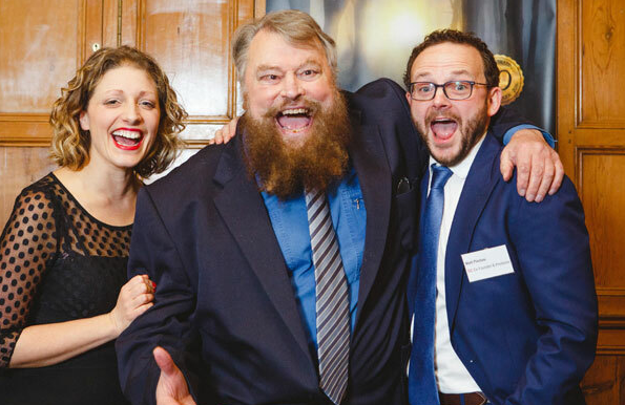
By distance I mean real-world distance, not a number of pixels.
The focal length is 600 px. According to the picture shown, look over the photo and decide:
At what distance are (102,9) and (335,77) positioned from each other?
6.38ft

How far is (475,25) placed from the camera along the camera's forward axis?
11.1 feet

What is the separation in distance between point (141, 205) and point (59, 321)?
1.90ft

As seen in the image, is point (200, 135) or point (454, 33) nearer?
point (454, 33)

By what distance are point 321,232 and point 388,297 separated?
28 cm

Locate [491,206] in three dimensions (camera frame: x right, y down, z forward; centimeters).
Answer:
(52, 1, 175)

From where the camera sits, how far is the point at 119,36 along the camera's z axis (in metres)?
3.45

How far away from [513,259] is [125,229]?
137 centimetres

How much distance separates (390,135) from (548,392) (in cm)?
94

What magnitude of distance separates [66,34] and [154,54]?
530 mm

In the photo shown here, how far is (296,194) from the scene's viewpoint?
193 centimetres

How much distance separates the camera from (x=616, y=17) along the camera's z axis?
11.2 ft

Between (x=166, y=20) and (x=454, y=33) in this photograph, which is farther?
(x=166, y=20)

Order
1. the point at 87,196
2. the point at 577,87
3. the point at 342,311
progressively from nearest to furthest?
1. the point at 342,311
2. the point at 87,196
3. the point at 577,87

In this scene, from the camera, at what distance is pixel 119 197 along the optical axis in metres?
2.30

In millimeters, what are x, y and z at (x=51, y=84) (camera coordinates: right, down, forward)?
(-1503, -682, 3485)

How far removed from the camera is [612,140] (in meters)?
3.41

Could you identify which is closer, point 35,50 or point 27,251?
point 27,251

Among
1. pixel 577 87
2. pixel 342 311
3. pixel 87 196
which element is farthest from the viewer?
pixel 577 87

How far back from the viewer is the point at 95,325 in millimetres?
2015

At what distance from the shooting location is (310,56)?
200 cm

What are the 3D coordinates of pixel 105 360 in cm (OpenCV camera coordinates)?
(-71, 55, 210)

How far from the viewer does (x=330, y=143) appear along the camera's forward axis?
196cm
